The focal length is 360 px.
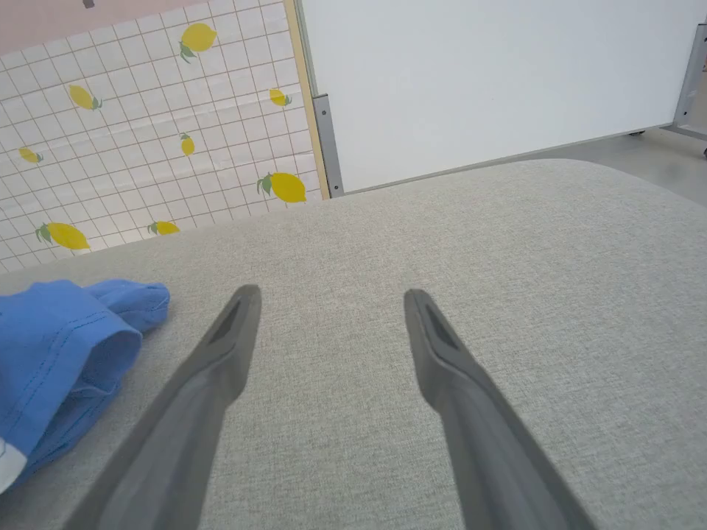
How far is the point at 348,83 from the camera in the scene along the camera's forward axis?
972 millimetres

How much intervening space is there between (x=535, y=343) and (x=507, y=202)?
0.593ft

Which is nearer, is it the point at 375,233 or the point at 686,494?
the point at 686,494

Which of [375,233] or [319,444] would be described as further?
[375,233]

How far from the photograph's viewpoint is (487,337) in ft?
0.722

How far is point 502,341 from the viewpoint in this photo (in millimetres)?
217

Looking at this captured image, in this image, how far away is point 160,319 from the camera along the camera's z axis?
0.856ft

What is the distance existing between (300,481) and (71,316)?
143mm

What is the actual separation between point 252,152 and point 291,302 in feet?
2.221

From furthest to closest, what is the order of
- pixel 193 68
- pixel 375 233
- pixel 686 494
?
pixel 193 68
pixel 375 233
pixel 686 494

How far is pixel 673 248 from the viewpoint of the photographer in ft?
0.887

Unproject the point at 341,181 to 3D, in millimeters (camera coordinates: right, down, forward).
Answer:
(-34, -254, 1109)

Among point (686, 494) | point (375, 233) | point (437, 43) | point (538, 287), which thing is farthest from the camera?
point (437, 43)

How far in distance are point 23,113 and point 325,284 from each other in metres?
0.879

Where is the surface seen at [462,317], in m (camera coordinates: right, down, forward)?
(0.068, 0.033, 0.235)

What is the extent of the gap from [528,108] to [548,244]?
993mm

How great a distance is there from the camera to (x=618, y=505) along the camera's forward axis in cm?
14.8

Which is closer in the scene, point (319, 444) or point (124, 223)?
point (319, 444)

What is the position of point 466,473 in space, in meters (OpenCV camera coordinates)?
(0.021, 0.038, 0.068)

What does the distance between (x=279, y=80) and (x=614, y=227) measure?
2.310 ft

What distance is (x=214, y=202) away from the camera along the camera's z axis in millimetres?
892

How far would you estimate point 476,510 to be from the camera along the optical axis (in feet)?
0.210

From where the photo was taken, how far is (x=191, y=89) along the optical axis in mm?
751
